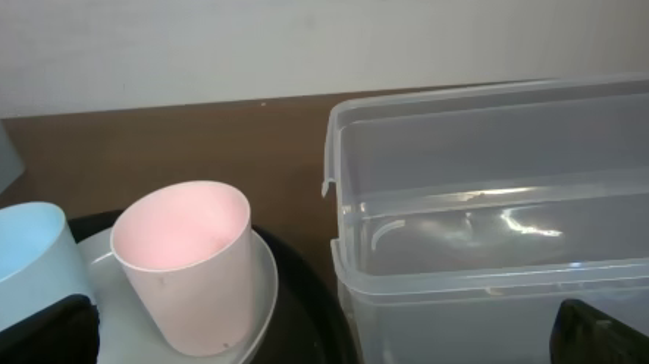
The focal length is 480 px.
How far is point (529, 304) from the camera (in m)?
0.19
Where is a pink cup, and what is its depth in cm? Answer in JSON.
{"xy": [181, 235], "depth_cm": 29.6}
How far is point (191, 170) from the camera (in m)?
0.50
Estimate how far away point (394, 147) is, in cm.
36.6
